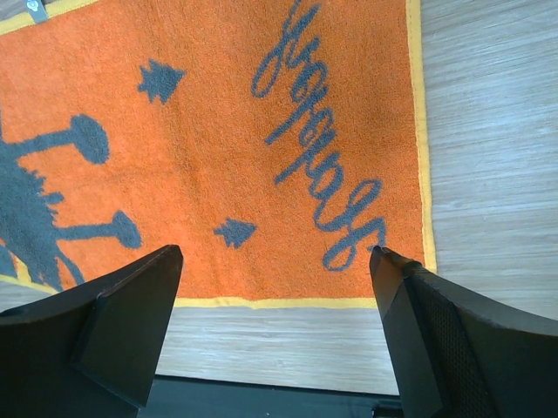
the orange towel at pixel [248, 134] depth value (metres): 0.228
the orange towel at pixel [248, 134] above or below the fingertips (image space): above
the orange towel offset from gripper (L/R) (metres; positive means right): -0.019
